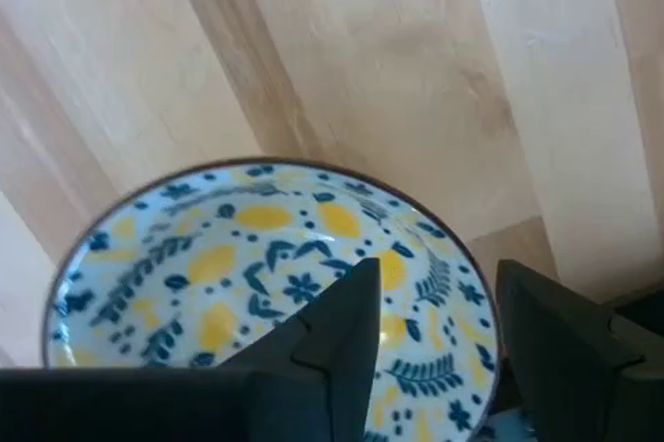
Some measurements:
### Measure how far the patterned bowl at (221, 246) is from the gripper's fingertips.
The gap is 0.077 m.

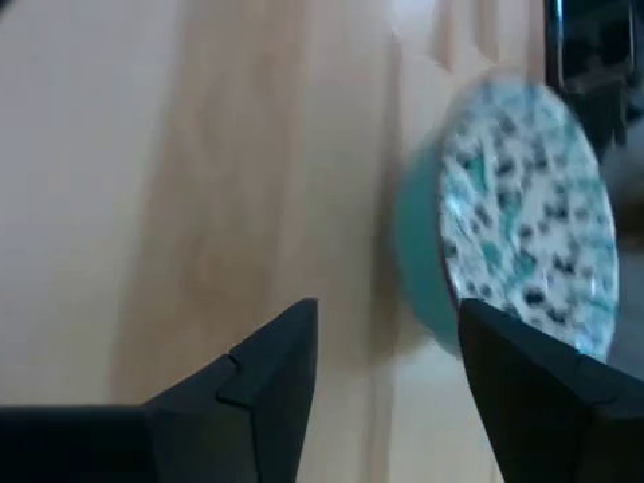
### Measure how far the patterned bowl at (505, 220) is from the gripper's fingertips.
The gap is 0.122 m.

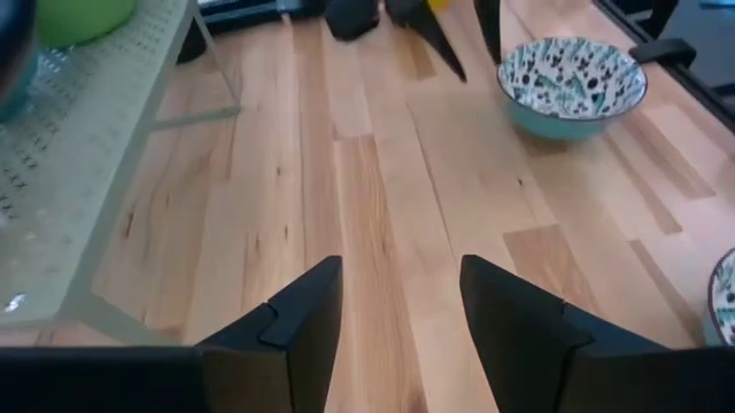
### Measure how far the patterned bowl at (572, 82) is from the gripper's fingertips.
The gap is 0.355 m.

